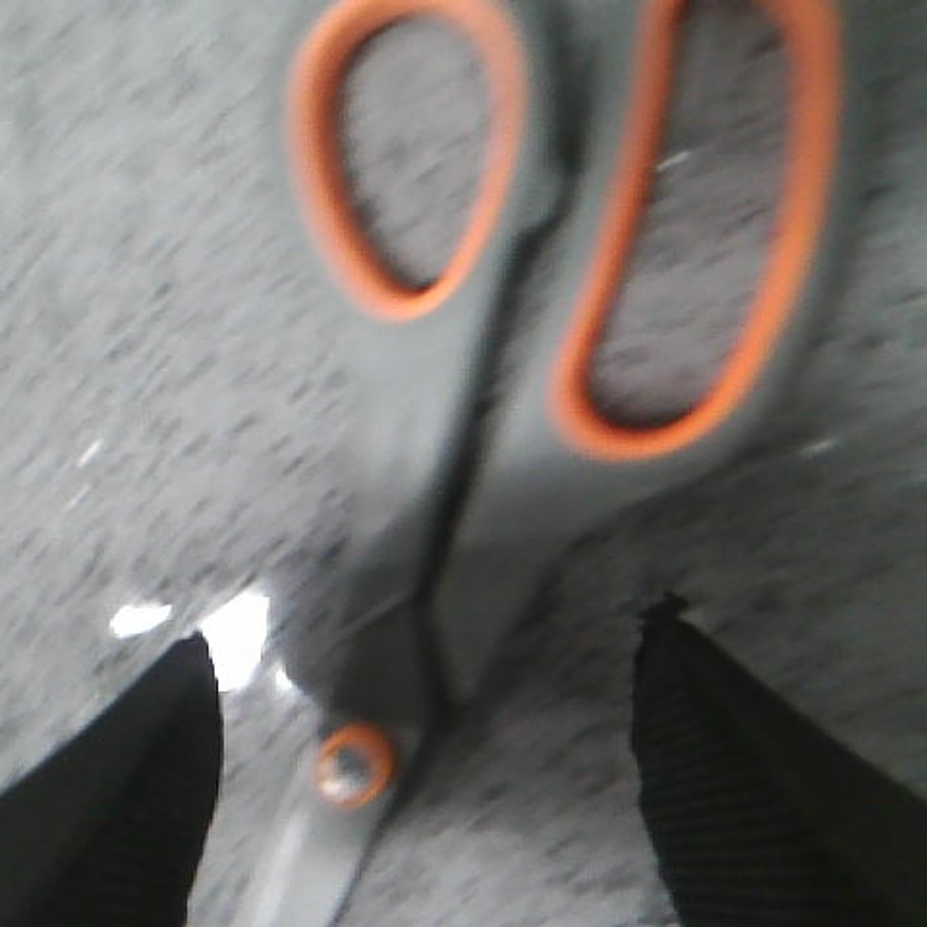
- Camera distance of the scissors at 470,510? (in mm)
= 138
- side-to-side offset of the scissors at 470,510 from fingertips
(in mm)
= 5 right
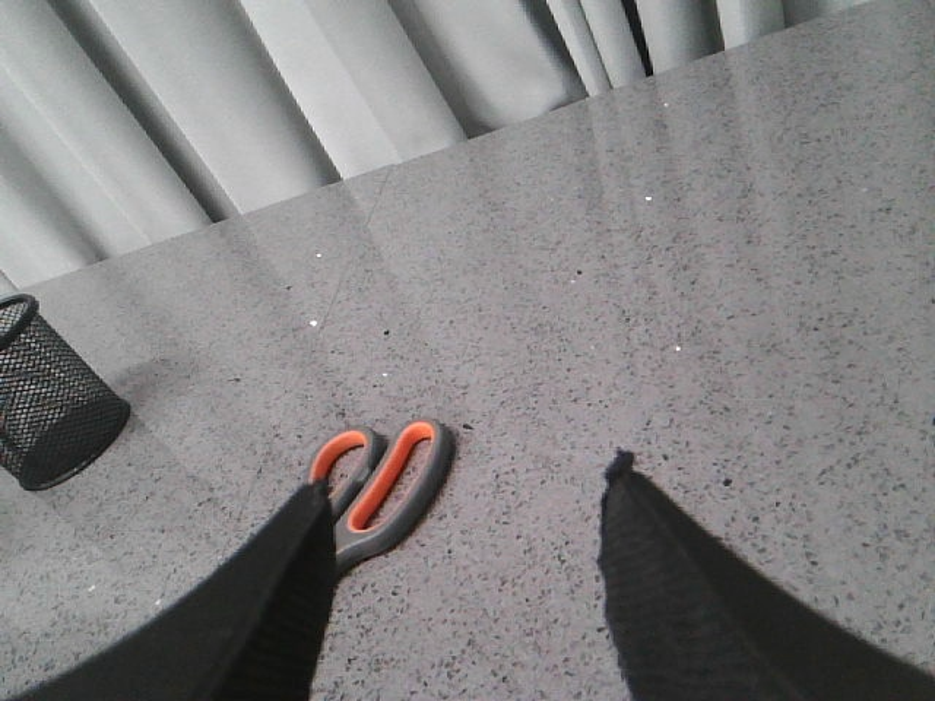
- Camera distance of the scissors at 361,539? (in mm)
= 306
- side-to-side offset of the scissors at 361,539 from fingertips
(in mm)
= 46 left
